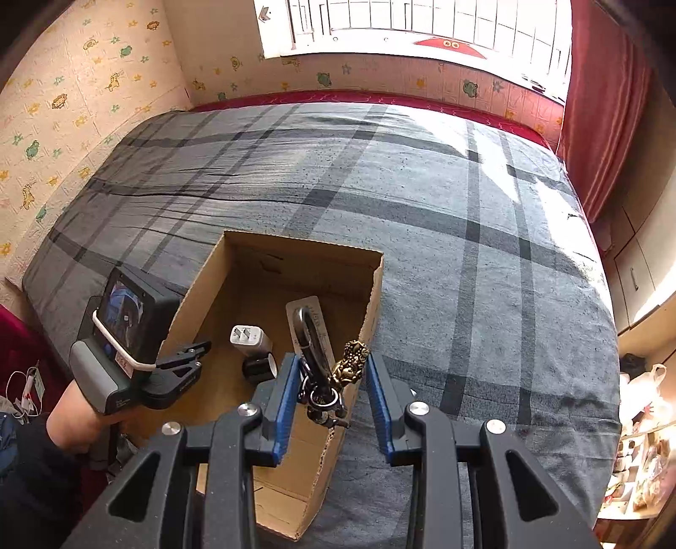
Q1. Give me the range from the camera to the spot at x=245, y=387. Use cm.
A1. 32.3 centimetres

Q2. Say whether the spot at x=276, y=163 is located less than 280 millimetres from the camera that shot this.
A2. no

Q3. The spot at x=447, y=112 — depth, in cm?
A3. 78.4 centimetres

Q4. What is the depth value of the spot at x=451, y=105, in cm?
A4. 83.8 centimetres

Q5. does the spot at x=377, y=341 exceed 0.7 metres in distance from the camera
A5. no

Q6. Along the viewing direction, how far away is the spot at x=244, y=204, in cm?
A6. 53.0 centimetres

